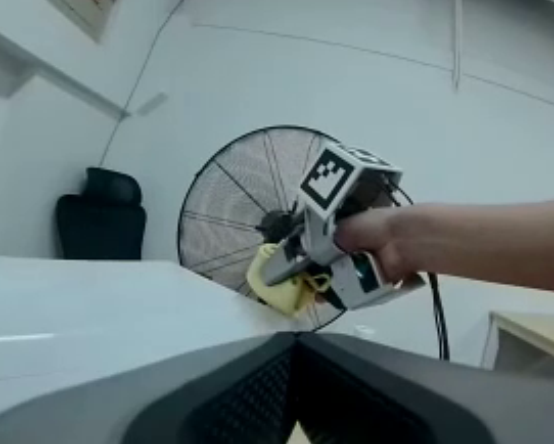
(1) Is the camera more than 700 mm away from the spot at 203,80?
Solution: Yes.
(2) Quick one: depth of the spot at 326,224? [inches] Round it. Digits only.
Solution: 12
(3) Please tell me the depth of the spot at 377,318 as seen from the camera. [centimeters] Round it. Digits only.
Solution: 163
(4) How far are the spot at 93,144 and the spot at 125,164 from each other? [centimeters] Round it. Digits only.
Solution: 30
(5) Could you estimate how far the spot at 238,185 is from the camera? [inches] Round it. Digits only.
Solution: 41
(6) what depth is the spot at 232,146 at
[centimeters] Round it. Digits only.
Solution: 99
